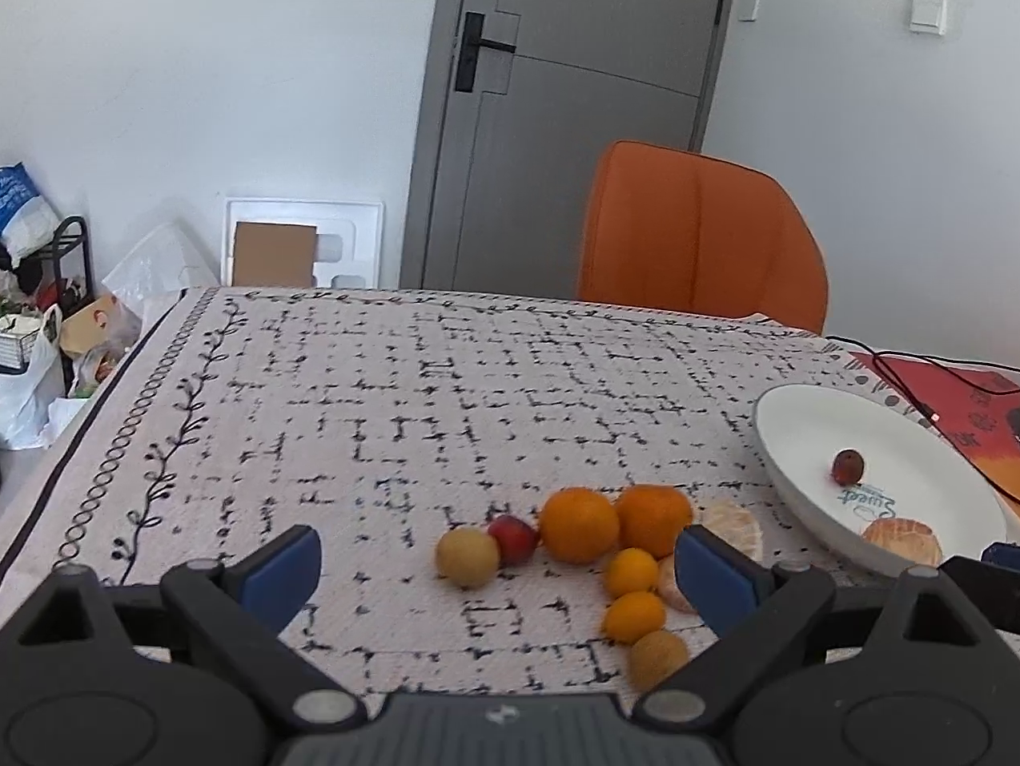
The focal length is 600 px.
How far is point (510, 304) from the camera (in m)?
0.55
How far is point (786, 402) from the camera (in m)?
0.39
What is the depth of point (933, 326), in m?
0.93
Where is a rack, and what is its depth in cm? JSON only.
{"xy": [73, 233], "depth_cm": 139.7}
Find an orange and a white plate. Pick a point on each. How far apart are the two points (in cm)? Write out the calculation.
Orange: at (580, 519), depth ~ 26.3 cm
White plate: at (913, 476), depth ~ 37.1 cm
Difference across the image ~ 27.9 cm
Depth difference = 37.1 - 26.3 = 10.8 cm
Distance = sqrt(difference across the image**2 + depth difference**2) = sqrt(27.9**2 + 10.8**2) = 29.9 cm
